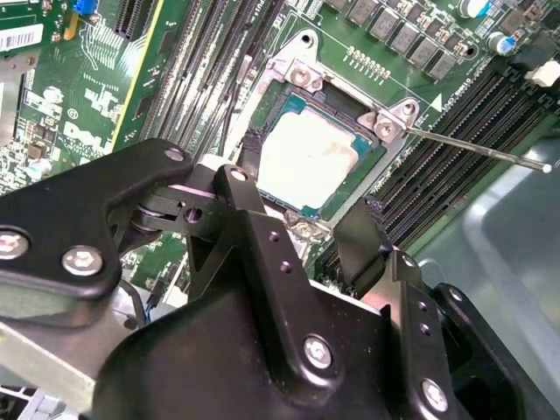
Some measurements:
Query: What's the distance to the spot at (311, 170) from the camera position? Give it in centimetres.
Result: 17.1 centimetres
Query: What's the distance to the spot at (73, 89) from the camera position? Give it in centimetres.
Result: 16.5 centimetres
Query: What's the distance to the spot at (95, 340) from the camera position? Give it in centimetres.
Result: 6.0 centimetres
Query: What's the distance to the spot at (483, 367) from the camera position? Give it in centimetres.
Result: 9.0 centimetres
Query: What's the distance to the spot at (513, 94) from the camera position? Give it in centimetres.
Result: 15.3 centimetres
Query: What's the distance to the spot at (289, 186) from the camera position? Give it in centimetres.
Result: 17.8 centimetres
